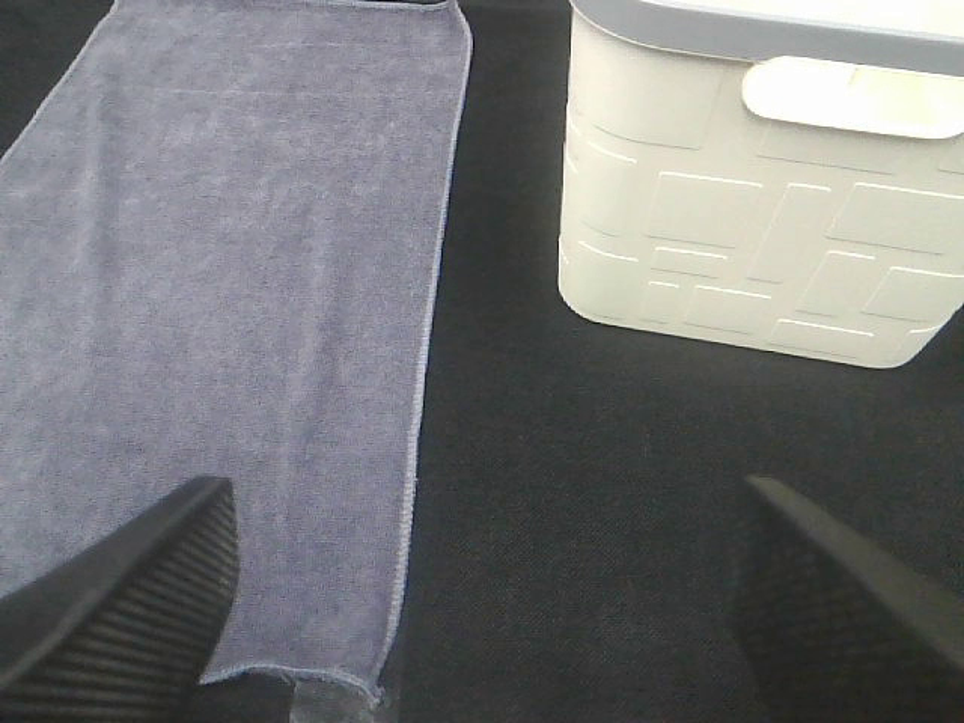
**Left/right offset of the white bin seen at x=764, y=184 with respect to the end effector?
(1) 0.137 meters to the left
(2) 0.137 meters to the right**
2

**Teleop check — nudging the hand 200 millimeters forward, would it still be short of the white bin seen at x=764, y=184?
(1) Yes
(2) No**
1

